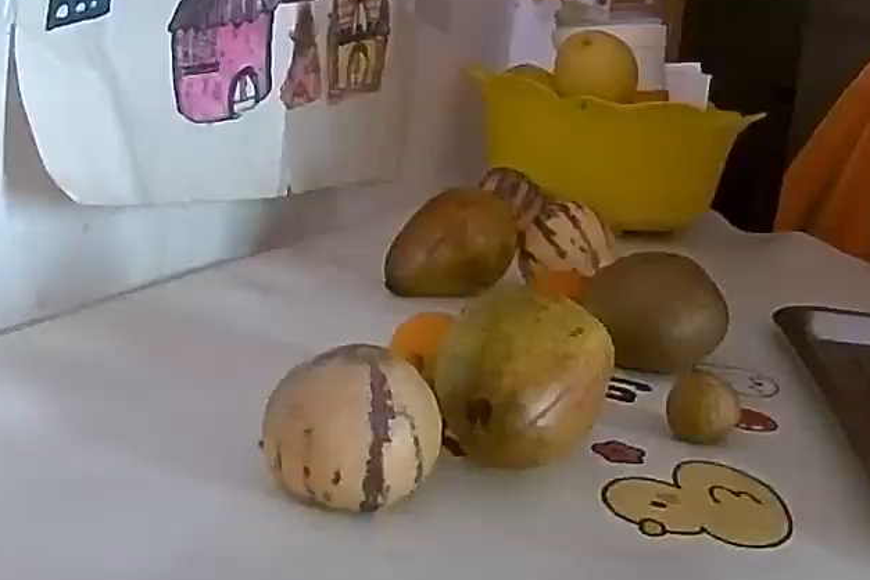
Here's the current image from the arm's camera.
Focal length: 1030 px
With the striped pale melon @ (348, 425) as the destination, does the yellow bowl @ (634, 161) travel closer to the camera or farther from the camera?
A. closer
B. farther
A
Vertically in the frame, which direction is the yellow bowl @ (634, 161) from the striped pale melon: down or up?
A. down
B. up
B
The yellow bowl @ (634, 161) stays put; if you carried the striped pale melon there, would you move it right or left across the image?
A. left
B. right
B
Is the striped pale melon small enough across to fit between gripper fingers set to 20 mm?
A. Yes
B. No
B
